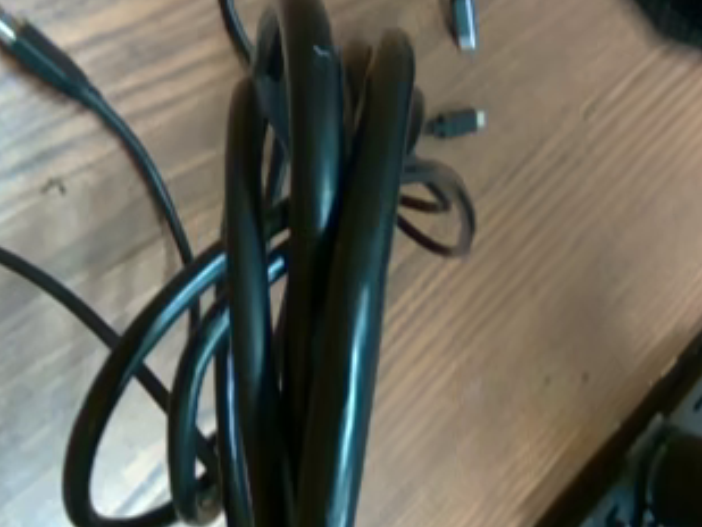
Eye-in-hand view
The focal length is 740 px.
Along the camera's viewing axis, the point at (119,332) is 29.2 centimetres out.
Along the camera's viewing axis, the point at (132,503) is 29.7 centimetres out.
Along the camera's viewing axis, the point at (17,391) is 26.8 centimetres out.
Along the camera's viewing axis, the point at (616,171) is 49.1 centimetres out.
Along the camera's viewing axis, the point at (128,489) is 29.5 centimetres out.
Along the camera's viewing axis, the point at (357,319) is 7.9 centimetres out.
